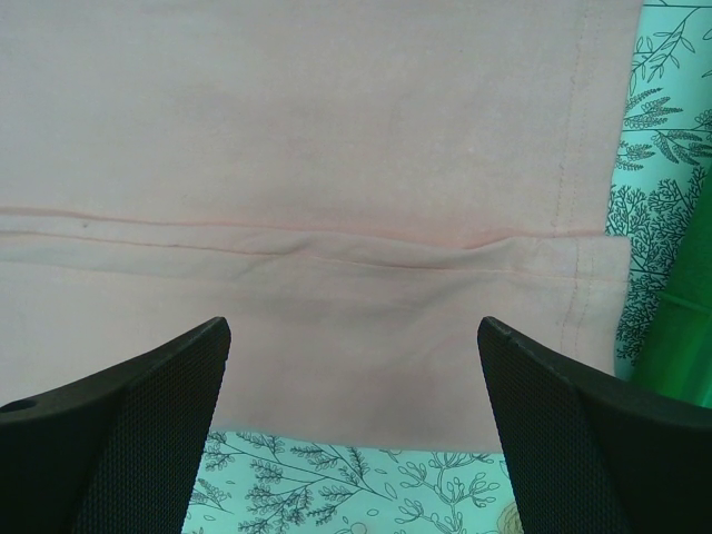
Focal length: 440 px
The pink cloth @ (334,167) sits 21.2 centimetres from the camera.
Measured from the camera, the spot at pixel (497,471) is 23.5 centimetres away.
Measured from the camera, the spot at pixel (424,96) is 20.4 centimetres away.
